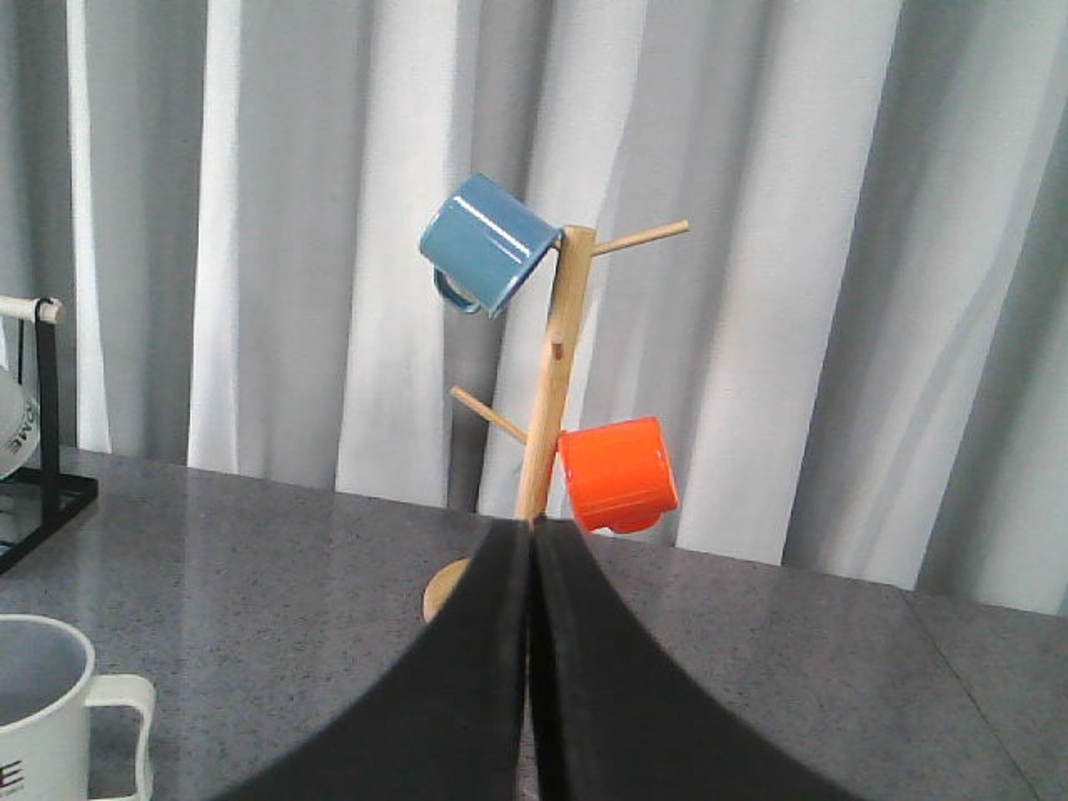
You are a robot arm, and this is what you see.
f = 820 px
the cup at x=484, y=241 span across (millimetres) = 69
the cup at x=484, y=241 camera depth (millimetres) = 505
